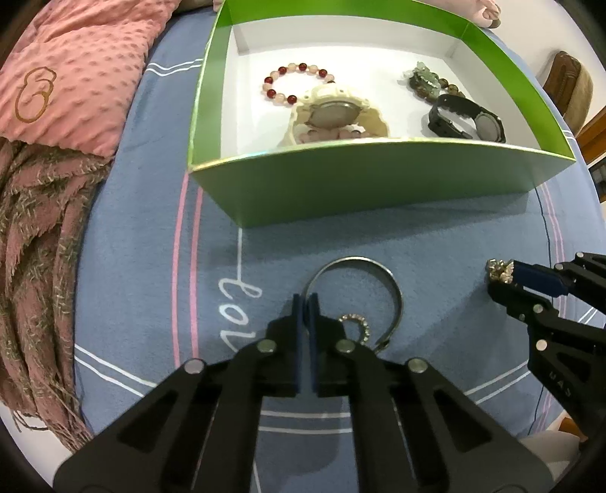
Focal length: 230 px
**Question:** What's the as-the-crow-flies distance from the surface at [395, 126] to the surface at [226, 48]?
**Answer:** 142 mm

**Question:** How far is the surface at [144, 198] from me, looking through this camera?
**Answer:** 141 mm

**Question:** Which has more distance from the camera: the surface at [139, 385] or the surface at [129, 141]?
**Answer:** the surface at [129, 141]

**Question:** What's the distance to the surface at [239, 107] from the camera position?
**Answer:** 154 mm

**Question:** what depth is the surface at [395, 126] at
**Answer:** 150 mm

